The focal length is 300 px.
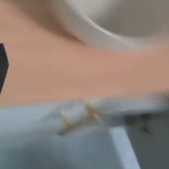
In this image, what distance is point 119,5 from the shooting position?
1.127 ft

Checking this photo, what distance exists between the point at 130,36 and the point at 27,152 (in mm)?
796

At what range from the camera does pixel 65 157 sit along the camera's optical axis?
1.070m

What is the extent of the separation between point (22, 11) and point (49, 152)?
2.621ft

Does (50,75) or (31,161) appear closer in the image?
(50,75)

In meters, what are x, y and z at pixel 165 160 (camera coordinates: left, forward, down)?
(-0.249, 0.921, 0.231)

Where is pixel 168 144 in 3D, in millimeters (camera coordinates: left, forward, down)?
(-252, 899, 179)

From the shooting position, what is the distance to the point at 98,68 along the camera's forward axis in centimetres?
33.0

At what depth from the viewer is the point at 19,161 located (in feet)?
3.295

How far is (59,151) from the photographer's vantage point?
1.065 metres

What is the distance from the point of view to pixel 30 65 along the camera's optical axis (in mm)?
298

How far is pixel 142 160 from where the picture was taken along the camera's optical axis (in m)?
1.021

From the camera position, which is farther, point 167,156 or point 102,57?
point 167,156

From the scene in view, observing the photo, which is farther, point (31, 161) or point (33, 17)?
point (31, 161)

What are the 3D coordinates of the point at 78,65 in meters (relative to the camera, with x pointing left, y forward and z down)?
(0.006, 0.321, -0.020)

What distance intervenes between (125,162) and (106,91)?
897mm

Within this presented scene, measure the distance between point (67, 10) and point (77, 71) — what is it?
7.5 centimetres

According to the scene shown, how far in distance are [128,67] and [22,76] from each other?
0.125 metres

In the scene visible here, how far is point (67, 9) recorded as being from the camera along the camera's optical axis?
264 mm

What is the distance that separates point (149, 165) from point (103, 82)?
2.447ft

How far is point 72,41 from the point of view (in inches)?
12.86
